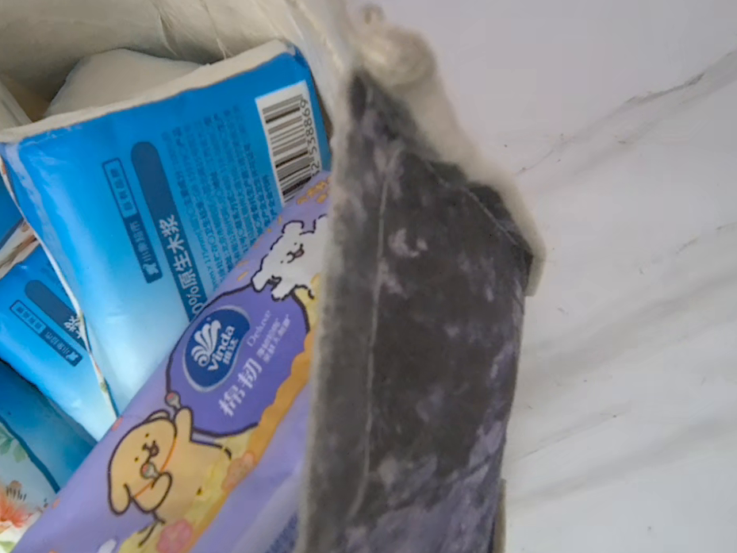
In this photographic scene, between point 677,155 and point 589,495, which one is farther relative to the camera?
point 677,155

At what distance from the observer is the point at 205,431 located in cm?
11.1

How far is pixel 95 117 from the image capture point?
0.410 feet

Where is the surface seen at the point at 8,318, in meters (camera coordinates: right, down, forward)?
(-0.138, 0.015, 0.184)

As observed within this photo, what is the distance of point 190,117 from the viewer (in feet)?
0.447

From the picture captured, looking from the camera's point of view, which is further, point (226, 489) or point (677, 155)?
point (677, 155)

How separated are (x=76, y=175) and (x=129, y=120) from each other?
1.9 centimetres

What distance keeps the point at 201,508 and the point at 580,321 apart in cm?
31.1

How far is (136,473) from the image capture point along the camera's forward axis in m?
0.109

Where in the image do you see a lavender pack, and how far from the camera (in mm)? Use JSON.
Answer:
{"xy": [171, 484], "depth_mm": 105}

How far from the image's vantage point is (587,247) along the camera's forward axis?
0.377 metres

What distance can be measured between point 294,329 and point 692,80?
0.387 metres

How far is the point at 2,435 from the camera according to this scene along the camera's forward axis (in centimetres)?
18.7

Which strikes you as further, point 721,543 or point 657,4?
point 657,4

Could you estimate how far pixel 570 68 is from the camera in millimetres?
410

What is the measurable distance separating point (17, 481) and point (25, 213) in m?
0.116

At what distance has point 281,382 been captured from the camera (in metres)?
0.116

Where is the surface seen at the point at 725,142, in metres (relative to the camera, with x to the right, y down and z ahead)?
(0.227, -0.080, 0.390)
